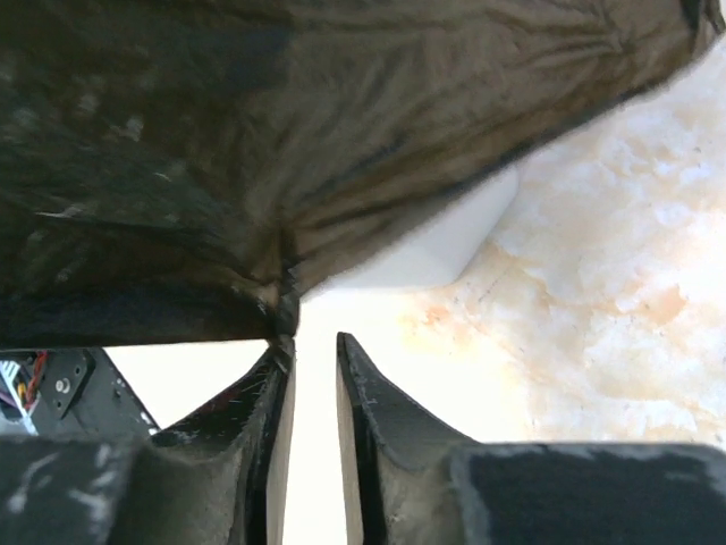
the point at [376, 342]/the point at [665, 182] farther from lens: point at [376, 342]
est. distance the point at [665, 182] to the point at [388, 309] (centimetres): 16.0
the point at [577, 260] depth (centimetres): 26.2
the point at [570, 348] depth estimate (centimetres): 25.8
